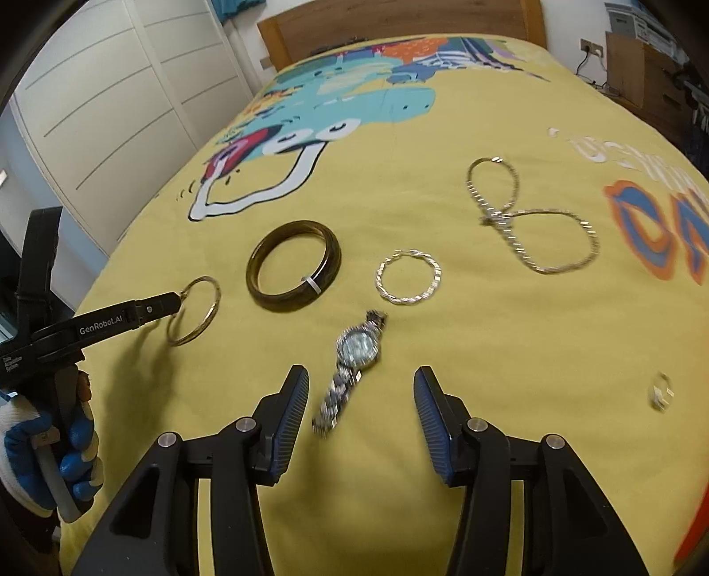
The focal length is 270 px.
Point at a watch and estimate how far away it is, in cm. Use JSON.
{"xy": [358, 344], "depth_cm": 14.5}
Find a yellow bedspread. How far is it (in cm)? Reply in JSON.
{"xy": [363, 141], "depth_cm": 27.6}
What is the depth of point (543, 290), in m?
0.127
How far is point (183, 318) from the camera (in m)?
0.206
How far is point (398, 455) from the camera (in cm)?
10.9
